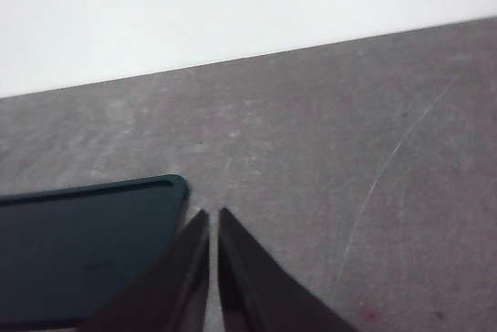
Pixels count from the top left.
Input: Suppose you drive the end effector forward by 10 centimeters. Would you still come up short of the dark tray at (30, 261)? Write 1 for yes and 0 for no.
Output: 1
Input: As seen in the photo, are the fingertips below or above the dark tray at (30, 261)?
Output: above
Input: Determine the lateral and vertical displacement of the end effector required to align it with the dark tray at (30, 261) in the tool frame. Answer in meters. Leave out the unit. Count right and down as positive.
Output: [-0.152, 0.161]
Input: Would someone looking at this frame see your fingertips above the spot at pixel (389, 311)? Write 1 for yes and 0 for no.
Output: 1
